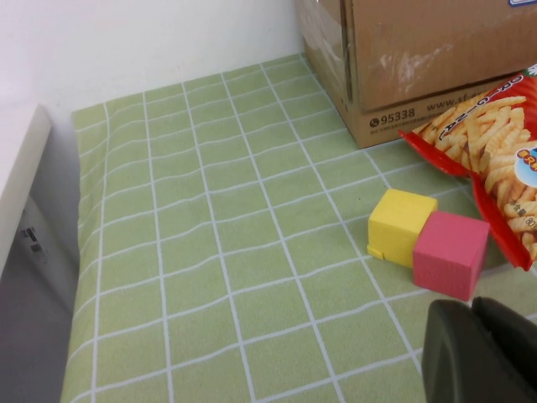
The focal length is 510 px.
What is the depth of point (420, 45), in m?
0.39
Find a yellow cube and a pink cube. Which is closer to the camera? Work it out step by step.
Yellow cube: pixel (401, 213), depth ≈ 33.6 cm
Pink cube: pixel (450, 249), depth ≈ 30.5 cm
Depths: 30.5 < 33.6
Answer: pink cube
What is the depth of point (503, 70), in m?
0.42
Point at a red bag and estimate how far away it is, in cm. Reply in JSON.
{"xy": [483, 140], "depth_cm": 34.4}
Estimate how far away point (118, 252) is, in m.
0.41
